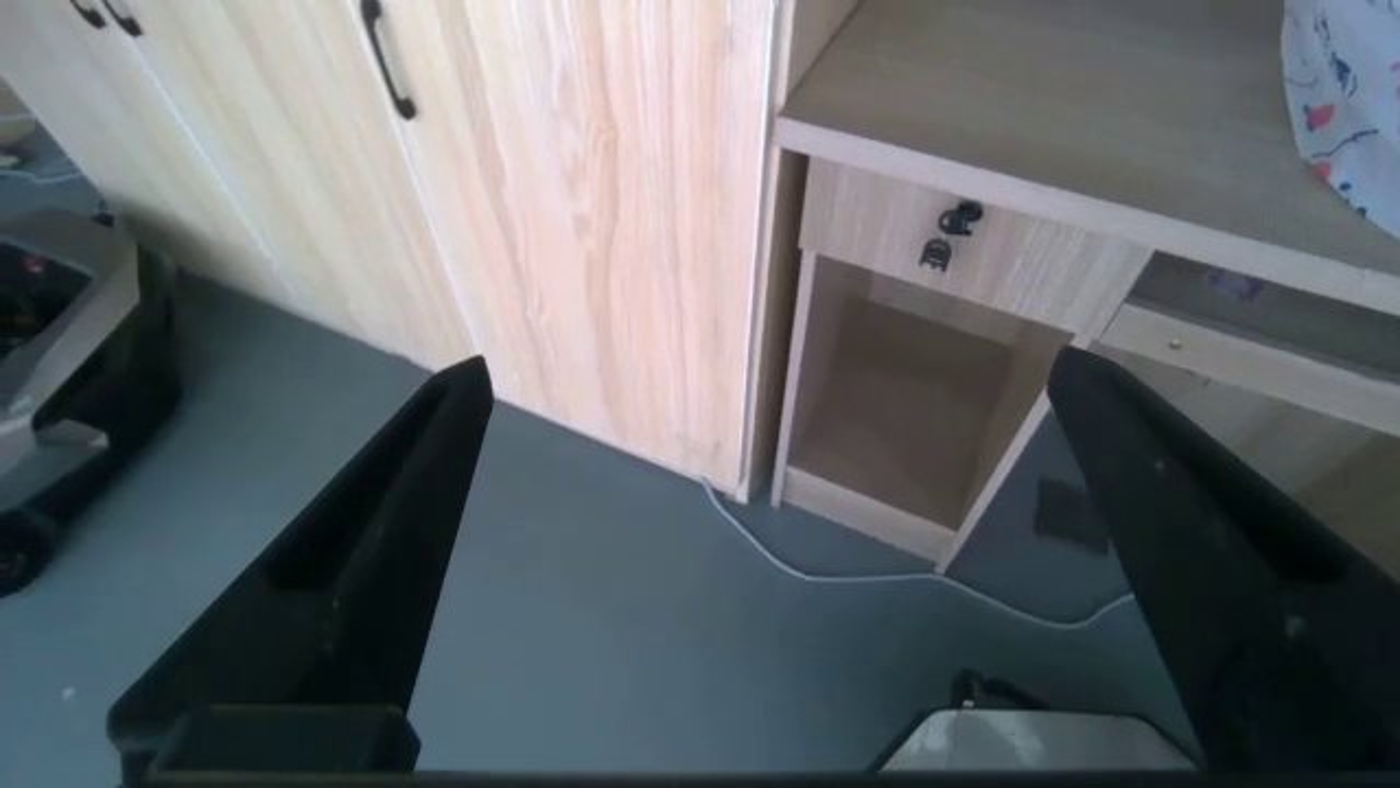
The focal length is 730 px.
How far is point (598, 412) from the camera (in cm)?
111.0
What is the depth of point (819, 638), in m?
1.065
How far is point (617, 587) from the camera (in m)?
1.106
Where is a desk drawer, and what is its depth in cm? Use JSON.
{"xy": [1037, 270], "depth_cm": 65.2}
